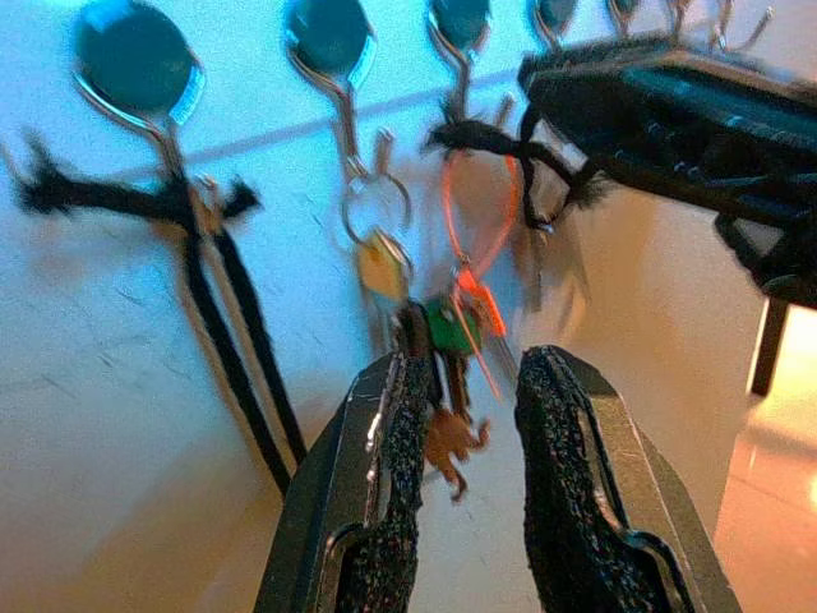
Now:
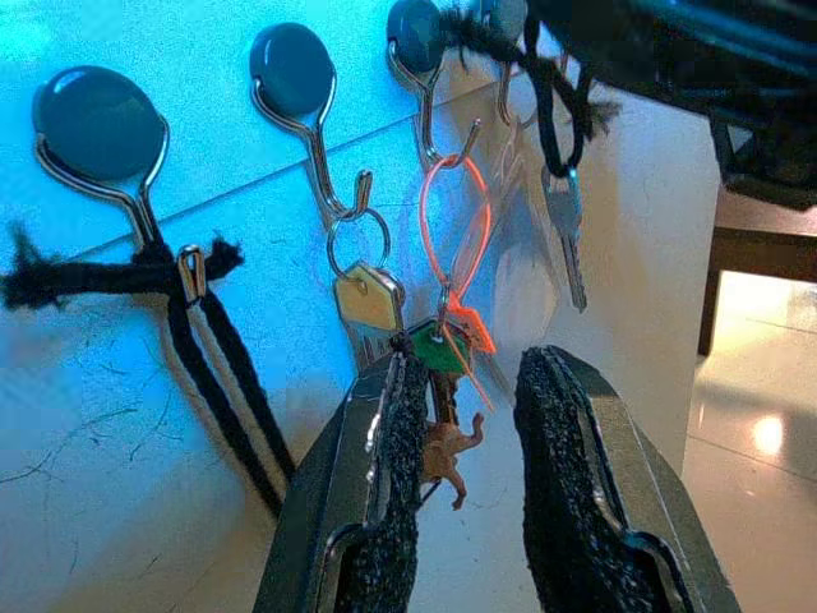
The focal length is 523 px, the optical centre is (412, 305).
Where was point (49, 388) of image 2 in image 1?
[65, 304]
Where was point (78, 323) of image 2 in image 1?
[99, 246]
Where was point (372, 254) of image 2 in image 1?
[396, 223]
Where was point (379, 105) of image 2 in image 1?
[416, 73]
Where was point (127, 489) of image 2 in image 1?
[130, 415]
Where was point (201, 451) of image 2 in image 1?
[205, 390]
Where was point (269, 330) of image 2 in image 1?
[285, 281]
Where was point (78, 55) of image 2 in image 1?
out of view
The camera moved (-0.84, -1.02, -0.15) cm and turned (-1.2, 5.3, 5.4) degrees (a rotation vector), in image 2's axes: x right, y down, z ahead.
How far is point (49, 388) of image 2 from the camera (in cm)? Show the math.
In image 1: (65, 304)
Lens distortion: small
Corrected for the turn = (65, 304) rotated by (1.2, -5.3, -5.4) degrees = (-8, 330)
Shift in y = 330 − 388 = -58 px
Pixels from centre = 330 − 305 = 25 px
Depth = (focal length × move down − pixels from centre × move ahead) / shift = (523 × (-1.02) − 25 × (-0.15)) / (-58) = (-533.46 − (-3.75)) / (-58) = -529.71 / (-58) = 9.1 cm
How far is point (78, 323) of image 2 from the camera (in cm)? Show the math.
In image 1: (99, 246)
Lens distortion: small
Corrected for the turn = (99, 246) rotated by (1.2, -5.3, -5.4) degrees = (23, 265)
Shift in y = 265 − 323 = -58 px
Pixels from centre = 265 − 305 = -40 px
Depth = (focal length × move down − pixels from centre × move ahead) / shift = (523 × (-1.02) − (-40) × (-0.15)) / (-58) = (-533.46 − 6) / (-58) = -539.46 / (-58) = 9.3 cm
